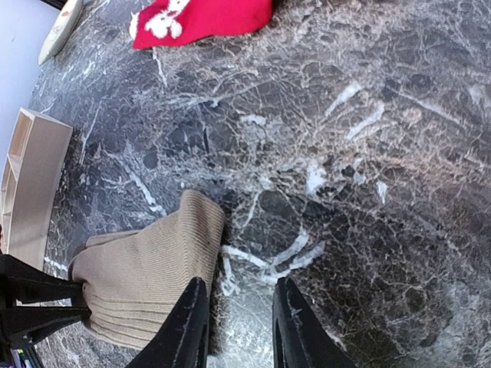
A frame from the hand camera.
Input: Which way does the red sock at (169,22) need to move, left or right, to be horizontally centred in the photo?
Output: Right
Input: In image coordinates, is the end effector's position left of the tan sock at (133,274)? Reply YES or NO.
Output: NO
Input: In the direction the gripper is pointing, would moving 30 cm take the fingertips beyond the red sock at (169,22)? Reply YES or NO.
Output: YES
Input: Judging by the image, which way, down or up, should the red sock at (169,22) go to reach the tan sock at (133,274)?
Output: Down
Input: Does a 2 cm forward stroke of the gripper carry the fingertips past the tan sock at (133,274)? Reply YES or NO.
Output: NO
